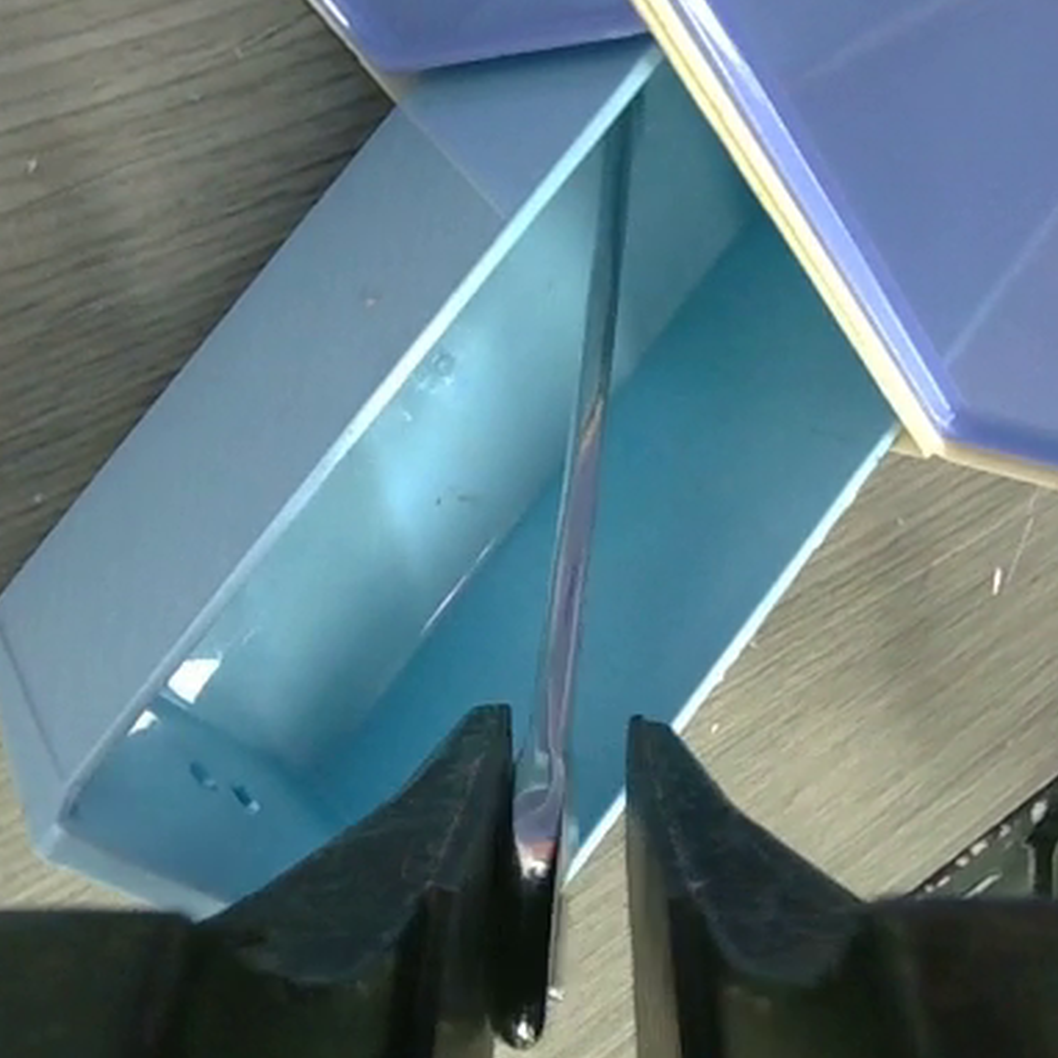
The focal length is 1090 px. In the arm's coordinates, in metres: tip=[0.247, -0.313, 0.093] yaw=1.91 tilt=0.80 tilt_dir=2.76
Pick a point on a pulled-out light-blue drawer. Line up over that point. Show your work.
Pulled-out light-blue drawer: pixel (297, 574)
Where the gripper would land: (344, 594)
Gap right in the image ≈ -0.009 m
Gap up in the image ≈ 0.005 m
Image right, in the arm's axes = (cos(yaw), sin(yaw)) = (cos(1.91), sin(1.91)) = (-0.333, 0.943)
Image up, in the arm's axes = (-sin(yaw), cos(yaw)) = (-0.943, -0.333)
Move = gap right × image right + gap up × image up = -0.009 × (-0.333, 0.943) + 0.005 × (-0.943, -0.333) = (-0.002, -0.010) m
Goal = tip + move = (0.247, -0.313) + (-0.002, -0.010) = (0.245, -0.323) m
Length of the move = √((-0.002)² + (-0.010)²) = 0.010 m
Lined up already (within 0.02 m)? 0.010 < 0.02, so yes
